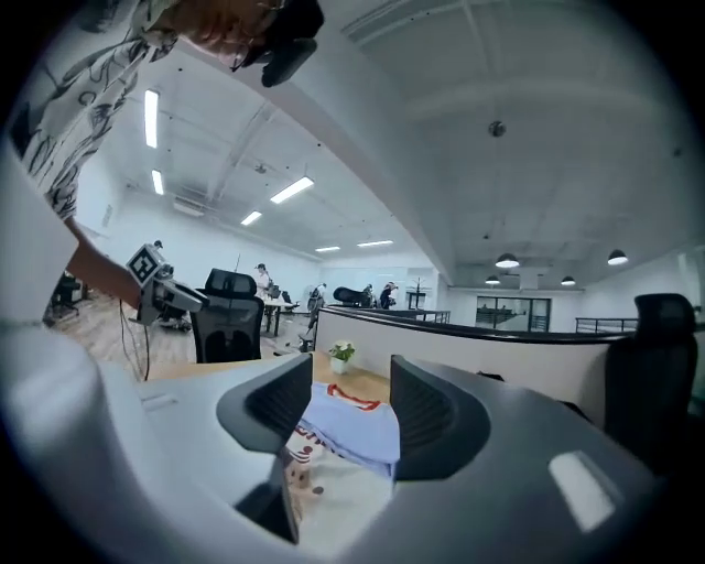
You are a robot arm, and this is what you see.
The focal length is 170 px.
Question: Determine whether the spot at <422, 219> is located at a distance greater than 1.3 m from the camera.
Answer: Yes

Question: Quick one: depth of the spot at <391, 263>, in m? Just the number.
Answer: 5.45

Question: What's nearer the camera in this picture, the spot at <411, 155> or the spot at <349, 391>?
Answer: spot at <349, 391>

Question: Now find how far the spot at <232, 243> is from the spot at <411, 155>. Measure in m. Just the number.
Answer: 5.64

